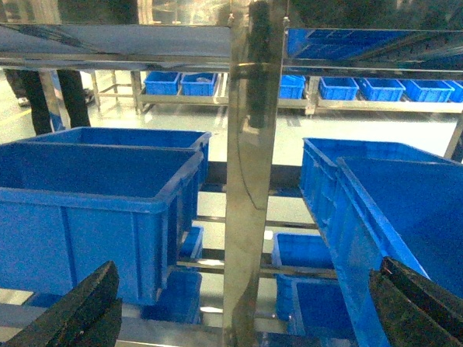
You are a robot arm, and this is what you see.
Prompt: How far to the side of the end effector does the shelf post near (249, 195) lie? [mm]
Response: 18 mm right

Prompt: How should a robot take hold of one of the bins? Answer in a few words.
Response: Grip its rim and keep it level.

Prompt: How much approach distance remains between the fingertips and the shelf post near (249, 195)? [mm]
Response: 174 mm

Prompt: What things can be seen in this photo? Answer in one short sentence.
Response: A metal rack with an upright post, several blue bins, and dark gripper fingers at the lower edges.

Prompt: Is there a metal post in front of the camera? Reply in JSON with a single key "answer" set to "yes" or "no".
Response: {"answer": "yes"}

